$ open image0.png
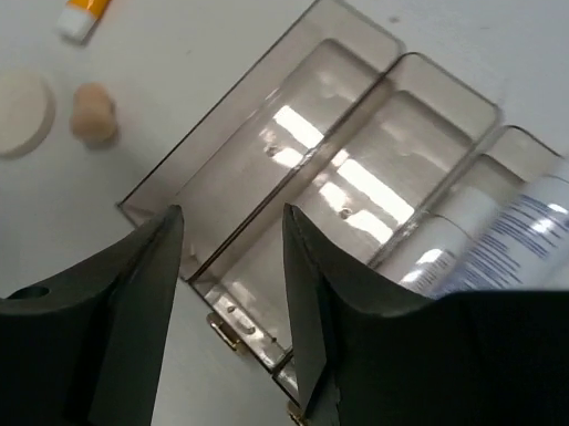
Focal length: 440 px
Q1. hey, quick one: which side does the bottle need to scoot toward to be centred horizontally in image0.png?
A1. left

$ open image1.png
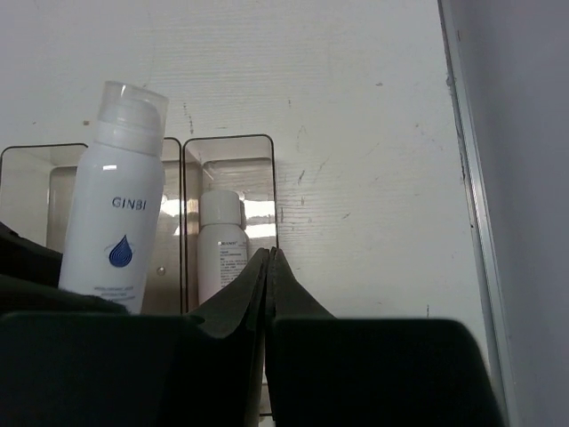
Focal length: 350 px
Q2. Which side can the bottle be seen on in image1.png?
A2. left

